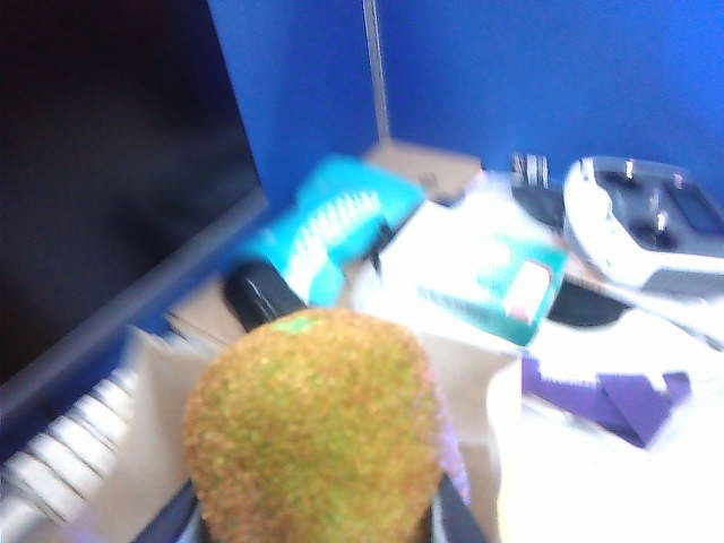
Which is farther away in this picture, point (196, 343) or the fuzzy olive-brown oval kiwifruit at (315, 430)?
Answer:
Point (196, 343).
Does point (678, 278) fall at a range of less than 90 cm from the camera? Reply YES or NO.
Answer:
YES.
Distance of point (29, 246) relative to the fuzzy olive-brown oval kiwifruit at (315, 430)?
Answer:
30.3 cm.
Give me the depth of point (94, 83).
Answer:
30.9 cm.
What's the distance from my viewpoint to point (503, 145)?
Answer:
70.9 cm.
